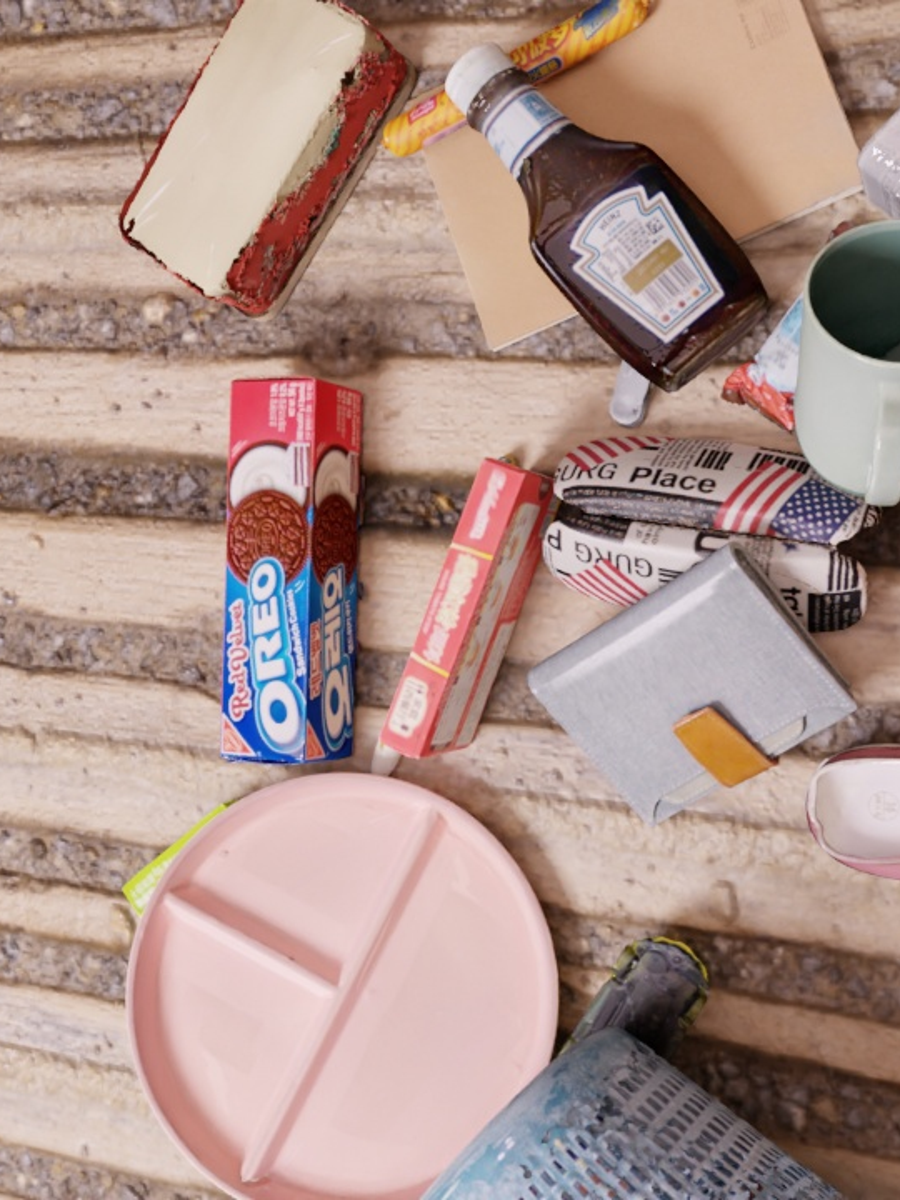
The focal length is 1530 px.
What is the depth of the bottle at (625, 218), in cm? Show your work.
Opposite edges: (462, 55), (723, 351)
Physical size ≈ 19.6 cm
Size in pixels = sqrt((723 - 462)^2 + (351 - 55)^2) = 395 px
Distance from the camera = focal length * physical size / size in pixels = 1530 * 19.6 / 395 = 75.9 cm
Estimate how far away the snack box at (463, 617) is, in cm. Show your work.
Opposite edges: (501, 460), (386, 774)
Physical size ≈ 17.1 cm
Size in pixels = sqrt((501 - 386)^2 + (774 - 460)^2) = 334 px
Distance from the camera = focal length * physical size / size in pixels = 1530 * 17.1 / 334 = 78.3 cm
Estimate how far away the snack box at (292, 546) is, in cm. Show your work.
Opposite edges: (297, 376), (287, 764)
Physical size ≈ 21.0 cm
Size in pixels = sqrt((297 - 287)^2 + (764 - 376)^2) = 388 px
Distance from the camera = focal length * physical size / size in pixels = 1530 * 21.0 / 388 = 82.8 cm
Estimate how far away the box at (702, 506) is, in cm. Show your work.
Opposite edges: (543, 538), (865, 578)
Physical size ≈ 16.1 cm
Size in pixels = sqrt((865 - 543)^2 + (578 - 538)^2) = 324 px
Distance from the camera = focal length * physical size / size in pixels = 1530 * 16.1 / 324 = 76.0 cm
